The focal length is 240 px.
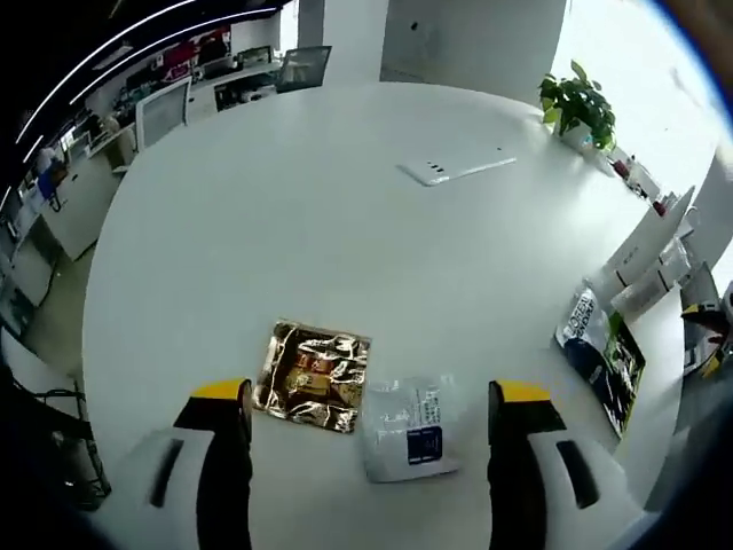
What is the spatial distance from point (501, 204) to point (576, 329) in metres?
0.165

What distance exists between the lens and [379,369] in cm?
14.0

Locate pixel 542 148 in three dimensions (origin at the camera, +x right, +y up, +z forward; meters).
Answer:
(0.435, 0.320, 0.439)

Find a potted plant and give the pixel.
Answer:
(578, 108)

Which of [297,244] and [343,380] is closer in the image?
[343,380]

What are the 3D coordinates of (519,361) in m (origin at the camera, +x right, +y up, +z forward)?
(0.107, -0.063, 0.144)

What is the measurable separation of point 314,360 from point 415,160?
26.4 cm

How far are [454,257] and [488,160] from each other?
0.769 feet

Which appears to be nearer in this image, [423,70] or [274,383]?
[274,383]

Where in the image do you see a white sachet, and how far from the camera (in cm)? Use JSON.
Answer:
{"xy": [408, 426], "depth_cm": 12.0}

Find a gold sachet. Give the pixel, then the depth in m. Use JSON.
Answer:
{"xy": [312, 376], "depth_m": 0.133}

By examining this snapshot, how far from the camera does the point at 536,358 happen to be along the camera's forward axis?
0.145 metres

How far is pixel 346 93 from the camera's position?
0.511 metres

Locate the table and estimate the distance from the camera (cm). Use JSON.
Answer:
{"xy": [343, 229], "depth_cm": 20.4}

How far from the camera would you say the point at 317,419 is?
0.389 ft

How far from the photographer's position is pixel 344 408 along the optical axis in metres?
0.124

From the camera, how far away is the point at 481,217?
0.231m

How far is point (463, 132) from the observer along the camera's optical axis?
0.384m

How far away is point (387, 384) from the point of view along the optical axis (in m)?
0.134

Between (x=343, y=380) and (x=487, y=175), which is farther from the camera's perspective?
(x=487, y=175)

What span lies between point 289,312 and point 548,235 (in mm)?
283
